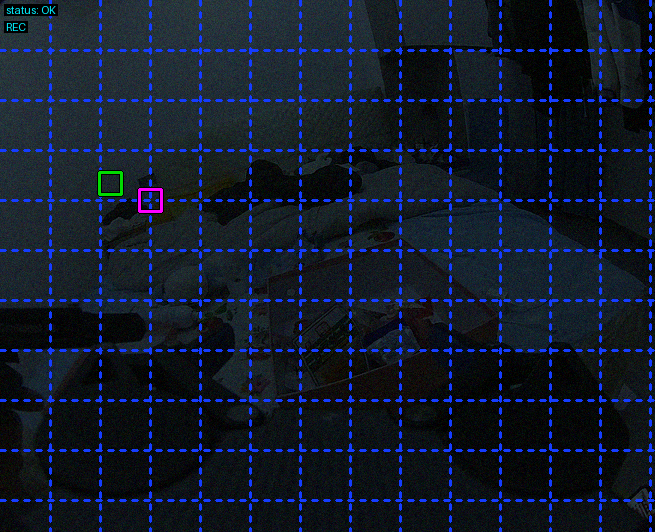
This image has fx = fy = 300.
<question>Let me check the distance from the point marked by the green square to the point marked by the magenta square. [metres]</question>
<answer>about 0.43 m</answer>
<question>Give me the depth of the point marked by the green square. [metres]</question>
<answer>about 2.00 m</answer>
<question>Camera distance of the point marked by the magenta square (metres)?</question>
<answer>about 2.16 m</answer>
